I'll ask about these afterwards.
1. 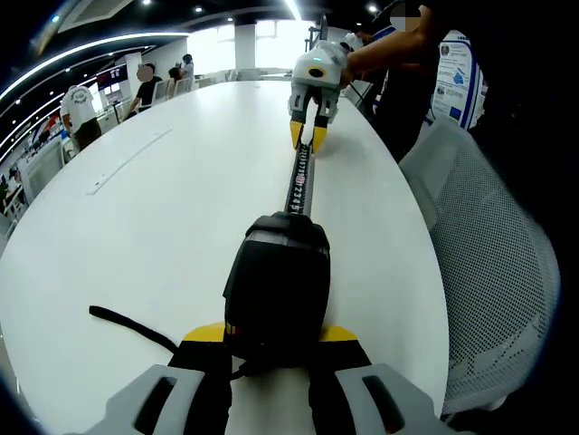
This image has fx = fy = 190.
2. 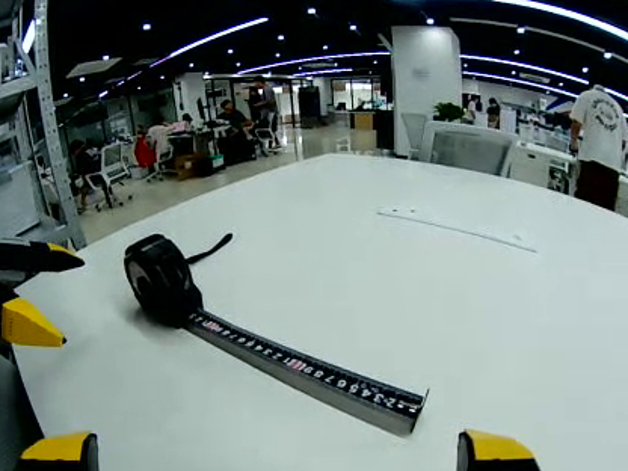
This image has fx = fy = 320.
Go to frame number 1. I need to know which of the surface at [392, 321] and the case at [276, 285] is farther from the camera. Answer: surface at [392, 321]
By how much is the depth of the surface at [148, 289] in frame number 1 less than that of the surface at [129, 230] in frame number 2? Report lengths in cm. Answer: 44.0
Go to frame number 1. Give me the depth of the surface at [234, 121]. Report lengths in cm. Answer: 43.9
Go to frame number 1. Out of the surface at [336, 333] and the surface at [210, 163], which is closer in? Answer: surface at [336, 333]
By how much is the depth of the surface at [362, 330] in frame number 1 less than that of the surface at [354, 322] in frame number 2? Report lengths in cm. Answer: 16.6
